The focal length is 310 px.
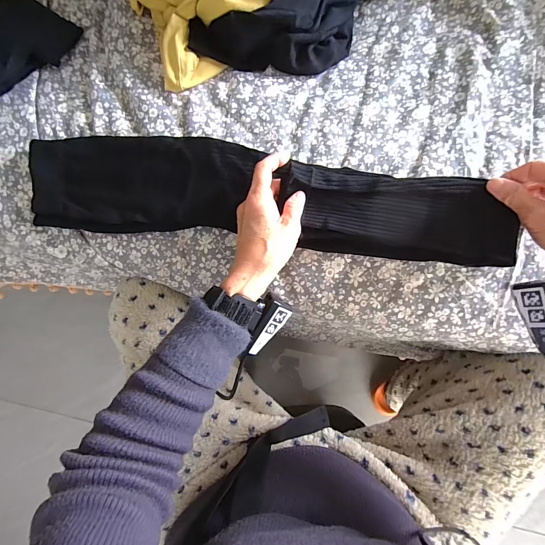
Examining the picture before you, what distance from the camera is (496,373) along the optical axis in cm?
41.8

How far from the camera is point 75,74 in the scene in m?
0.44

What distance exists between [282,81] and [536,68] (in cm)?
33.1

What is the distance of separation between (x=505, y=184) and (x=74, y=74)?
565 mm

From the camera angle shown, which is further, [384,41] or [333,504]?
[384,41]

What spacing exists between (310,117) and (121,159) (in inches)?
9.66

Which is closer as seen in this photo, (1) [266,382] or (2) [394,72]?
(2) [394,72]

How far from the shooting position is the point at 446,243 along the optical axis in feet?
1.14

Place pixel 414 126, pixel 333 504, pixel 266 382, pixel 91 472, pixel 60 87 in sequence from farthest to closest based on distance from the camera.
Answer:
pixel 266 382, pixel 60 87, pixel 414 126, pixel 333 504, pixel 91 472

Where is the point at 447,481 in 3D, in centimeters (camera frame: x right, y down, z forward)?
(21.9, 26.2, 39.3)

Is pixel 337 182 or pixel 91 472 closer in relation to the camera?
pixel 91 472

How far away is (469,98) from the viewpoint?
15.59 inches

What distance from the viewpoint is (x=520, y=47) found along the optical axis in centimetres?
40.7

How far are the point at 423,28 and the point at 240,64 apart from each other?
26.1cm

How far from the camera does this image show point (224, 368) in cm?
30.5

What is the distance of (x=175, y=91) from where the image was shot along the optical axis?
1.373 feet

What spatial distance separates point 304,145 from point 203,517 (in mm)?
453

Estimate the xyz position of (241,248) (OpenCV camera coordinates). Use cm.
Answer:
(-3.2, -2.5, 32.3)

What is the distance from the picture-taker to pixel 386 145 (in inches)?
15.54

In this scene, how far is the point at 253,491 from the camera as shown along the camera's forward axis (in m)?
0.36

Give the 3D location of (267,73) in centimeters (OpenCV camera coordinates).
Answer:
(-0.7, -27.2, 42.9)

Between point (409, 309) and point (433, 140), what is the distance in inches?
8.37

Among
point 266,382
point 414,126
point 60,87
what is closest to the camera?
point 414,126
